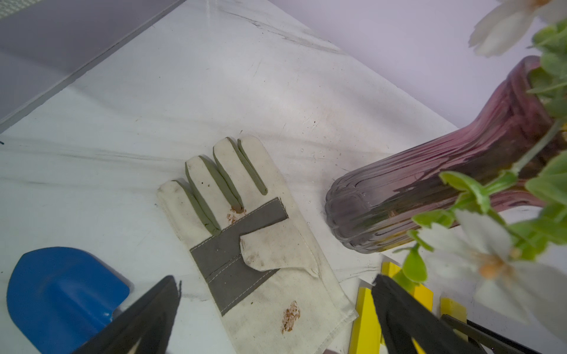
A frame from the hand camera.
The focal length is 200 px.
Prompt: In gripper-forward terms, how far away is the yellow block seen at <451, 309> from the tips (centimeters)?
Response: 10.6 cm from the fingertips.

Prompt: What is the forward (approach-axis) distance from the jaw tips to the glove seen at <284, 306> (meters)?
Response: 0.078 m ahead.

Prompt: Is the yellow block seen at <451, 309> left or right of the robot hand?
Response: From what I can see, right.

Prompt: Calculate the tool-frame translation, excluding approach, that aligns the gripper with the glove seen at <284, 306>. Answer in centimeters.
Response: It's 0.6 cm right and 14.2 cm down in the gripper's frame.

